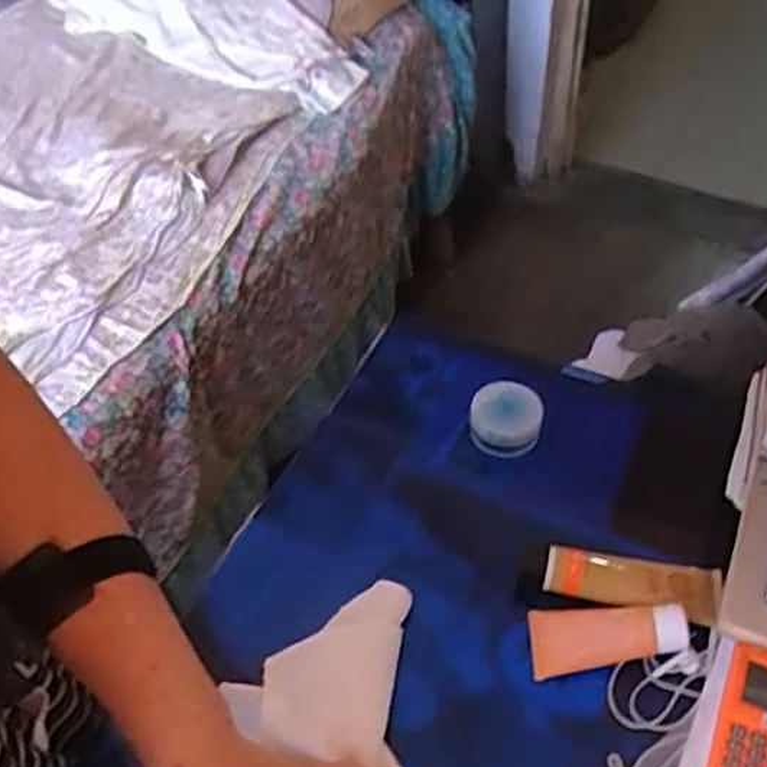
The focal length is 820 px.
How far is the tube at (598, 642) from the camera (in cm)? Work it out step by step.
Edge pixels: (529, 646), (688, 629)
Real size ≈ 12.1 cm
Size in pixels = sqrt((688 - 529)^2 + (646 - 629)^2) = 160 px
Depth = focal length * real size / size in pixels = 820 * 12.1 / 160 = 62.0 cm
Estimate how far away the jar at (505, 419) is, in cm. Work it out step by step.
Edge pixels: (505, 380), (505, 458)
Real size ≈ 7.2 cm
Size in pixels = 458 - 380 = 78 px
Depth = focal length * real size / size in pixels = 820 * 7.2 / 78 = 75.7 cm
